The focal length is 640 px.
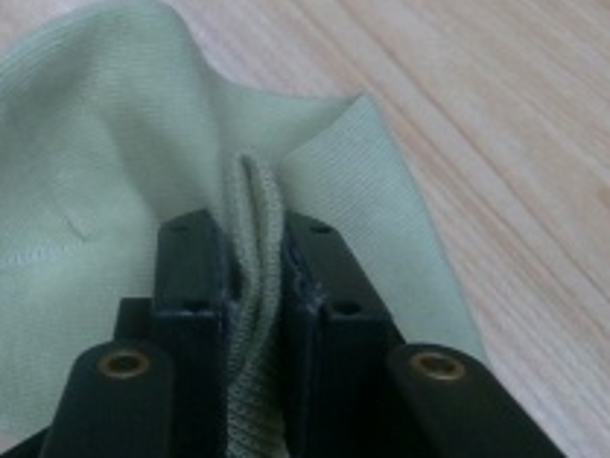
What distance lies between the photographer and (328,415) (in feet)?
0.255

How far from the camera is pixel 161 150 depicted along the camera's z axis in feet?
0.304

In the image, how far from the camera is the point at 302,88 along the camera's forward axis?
0.130 m

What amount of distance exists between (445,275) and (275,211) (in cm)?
3.1

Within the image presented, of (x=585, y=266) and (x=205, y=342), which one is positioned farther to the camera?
(x=585, y=266)

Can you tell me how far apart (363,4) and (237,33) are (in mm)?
29

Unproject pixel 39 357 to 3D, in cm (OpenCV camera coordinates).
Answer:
(-3.8, 1.9, 8.6)

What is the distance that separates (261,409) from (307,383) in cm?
1.4

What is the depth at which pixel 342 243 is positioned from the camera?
0.298ft

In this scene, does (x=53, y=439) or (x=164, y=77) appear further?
(x=164, y=77)

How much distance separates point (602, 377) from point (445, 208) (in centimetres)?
4.2

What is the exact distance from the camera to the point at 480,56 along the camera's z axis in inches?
5.68

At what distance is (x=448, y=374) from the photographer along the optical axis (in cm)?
7.3

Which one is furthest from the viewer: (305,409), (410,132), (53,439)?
(410,132)

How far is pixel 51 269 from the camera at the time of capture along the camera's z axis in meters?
0.090

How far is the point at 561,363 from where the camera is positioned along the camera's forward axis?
5.08 inches

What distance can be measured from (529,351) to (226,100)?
73 mm

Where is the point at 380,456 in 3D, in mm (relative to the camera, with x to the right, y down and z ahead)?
(8, 26, 75)

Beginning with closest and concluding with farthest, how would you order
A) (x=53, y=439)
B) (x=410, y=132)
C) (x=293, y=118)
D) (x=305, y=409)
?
(x=53, y=439) < (x=305, y=409) < (x=293, y=118) < (x=410, y=132)

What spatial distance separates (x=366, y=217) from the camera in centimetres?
10.5

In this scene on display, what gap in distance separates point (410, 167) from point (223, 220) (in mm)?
45

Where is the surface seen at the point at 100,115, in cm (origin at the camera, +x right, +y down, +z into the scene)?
(-3.0, -1.7, 9.1)
